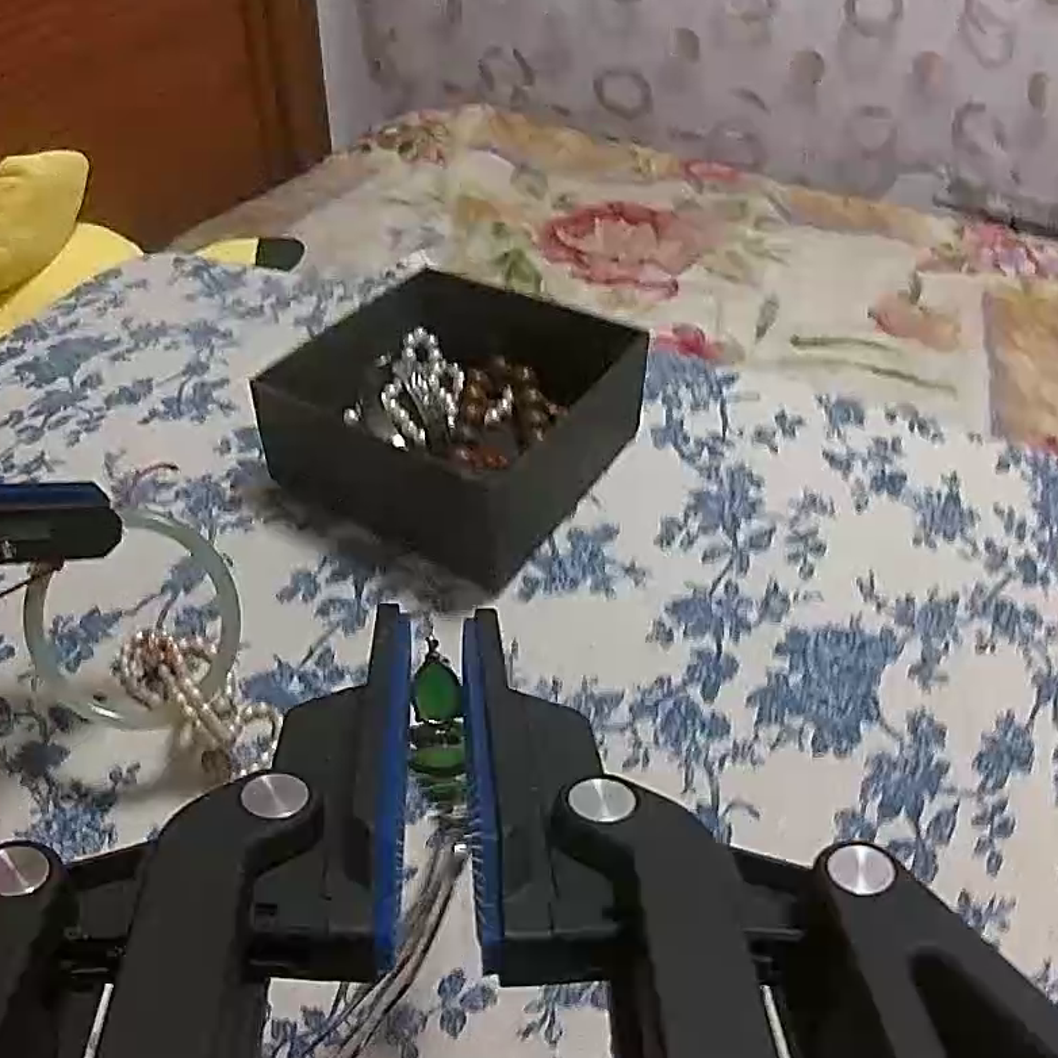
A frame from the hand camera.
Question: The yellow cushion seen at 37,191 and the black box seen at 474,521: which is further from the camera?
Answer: That would be the yellow cushion.

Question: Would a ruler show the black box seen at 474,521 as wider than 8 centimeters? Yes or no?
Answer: yes

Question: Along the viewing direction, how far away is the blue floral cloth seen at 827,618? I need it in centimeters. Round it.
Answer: Looks like 30 centimeters.

